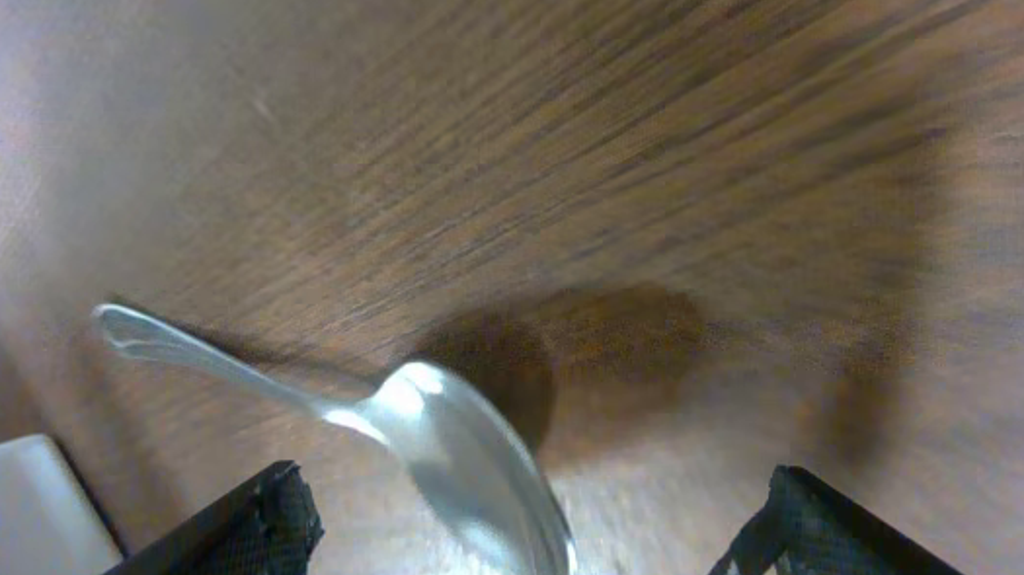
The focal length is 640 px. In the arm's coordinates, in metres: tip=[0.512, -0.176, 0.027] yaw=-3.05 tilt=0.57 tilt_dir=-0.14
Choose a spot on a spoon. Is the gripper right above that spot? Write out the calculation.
Spoon: pixel (478, 476)
Where the gripper would land: (610, 416)
Offset right in the image ≈ -0.028 m
Offset up in the image ≈ -0.022 m
Image right, in the arm's axes = (cos(yaw), sin(yaw)) = (cos(-3.05), sin(-3.05)) = (-0.996, -0.091)
Image up, in the arm's axes = (-sin(yaw), cos(yaw)) = (0.091, -0.996)
Move = offset right * image right + offset up * image up = -0.028 * (-0.996, -0.091) + (-0.022) * (0.091, -0.996) = (0.026, 0.024) m
Target = tip + move = (0.512, -0.176) + (0.026, 0.024) = (0.538, -0.152) m
Distance to move = sqrt(0.026^2 + 0.024^2) = 0.035 m
Lined up (within 0.02 m)? 0.035 >= 0.02, so no
